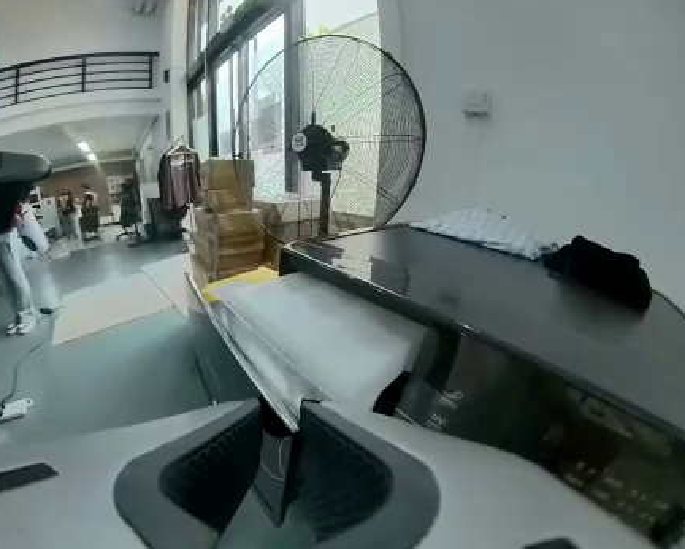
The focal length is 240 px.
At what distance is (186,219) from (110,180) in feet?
6.77

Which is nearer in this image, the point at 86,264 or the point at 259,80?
the point at 259,80

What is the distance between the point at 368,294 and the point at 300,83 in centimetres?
205.3

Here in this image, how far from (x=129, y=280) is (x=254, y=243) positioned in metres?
1.95

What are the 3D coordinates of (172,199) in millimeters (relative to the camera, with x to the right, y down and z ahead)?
(-2229, -1047, 2586)

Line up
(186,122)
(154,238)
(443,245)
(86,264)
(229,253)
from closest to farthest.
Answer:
(443,245)
(229,253)
(86,264)
(186,122)
(154,238)

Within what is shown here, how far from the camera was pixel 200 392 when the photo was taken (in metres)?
0.95

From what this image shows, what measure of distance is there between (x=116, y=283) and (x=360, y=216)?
2.62 metres

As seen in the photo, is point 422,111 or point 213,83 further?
point 213,83

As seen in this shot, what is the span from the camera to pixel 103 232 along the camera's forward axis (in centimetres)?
326.6

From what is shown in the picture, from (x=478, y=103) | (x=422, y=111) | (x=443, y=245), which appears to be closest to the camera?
(x=443, y=245)

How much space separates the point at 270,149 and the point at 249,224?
1.20m

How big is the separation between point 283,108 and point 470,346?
2203mm

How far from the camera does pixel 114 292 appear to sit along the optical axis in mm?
1660

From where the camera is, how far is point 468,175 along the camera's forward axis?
0.82 m

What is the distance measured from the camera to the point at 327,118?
799mm

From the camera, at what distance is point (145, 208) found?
11.475ft

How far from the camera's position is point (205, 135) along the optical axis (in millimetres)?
2786

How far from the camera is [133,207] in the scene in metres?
3.57

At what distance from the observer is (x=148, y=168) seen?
3488 mm

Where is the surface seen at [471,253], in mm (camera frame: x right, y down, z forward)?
(194, -32, 352)

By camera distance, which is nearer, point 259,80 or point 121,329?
point 121,329

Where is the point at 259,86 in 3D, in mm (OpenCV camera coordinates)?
(-703, -1820, 1851)
